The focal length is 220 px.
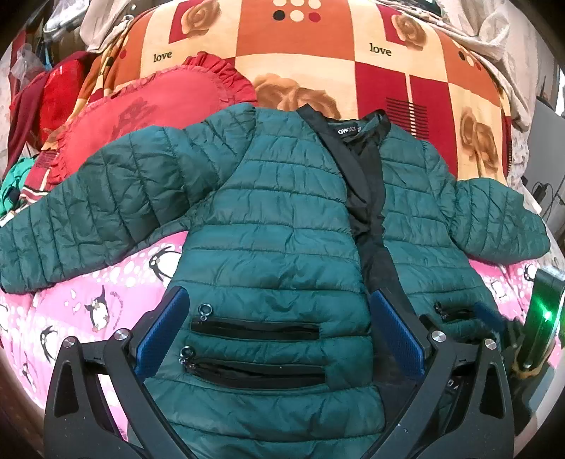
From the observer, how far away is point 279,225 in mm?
272

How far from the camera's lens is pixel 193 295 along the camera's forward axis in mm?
194

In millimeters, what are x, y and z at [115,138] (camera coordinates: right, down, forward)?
(-280, -161, 270)

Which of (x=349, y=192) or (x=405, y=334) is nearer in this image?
(x=405, y=334)

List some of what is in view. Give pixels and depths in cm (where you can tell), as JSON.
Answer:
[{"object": "dark green quilted jacket", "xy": [275, 226], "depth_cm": 26.9}, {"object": "pink penguin-print sheet", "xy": [88, 293]}, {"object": "red frilled heart cushion", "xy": [148, 109], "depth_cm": 29.1}]

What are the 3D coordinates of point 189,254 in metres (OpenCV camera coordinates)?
(-0.101, 0.025, 0.230)

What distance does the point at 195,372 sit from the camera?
140mm

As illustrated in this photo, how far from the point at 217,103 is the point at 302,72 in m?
0.188

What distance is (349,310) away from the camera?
0.188m

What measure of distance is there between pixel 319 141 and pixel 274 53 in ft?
0.798

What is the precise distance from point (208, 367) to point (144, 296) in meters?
0.117

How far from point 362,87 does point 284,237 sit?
0.370 metres

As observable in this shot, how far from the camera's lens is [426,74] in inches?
12.80

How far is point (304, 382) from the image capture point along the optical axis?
13.8cm

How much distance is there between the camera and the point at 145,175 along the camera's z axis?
228 mm

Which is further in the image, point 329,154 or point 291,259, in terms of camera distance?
point 329,154

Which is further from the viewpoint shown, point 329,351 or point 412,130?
point 412,130

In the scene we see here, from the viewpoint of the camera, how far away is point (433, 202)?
1.035ft
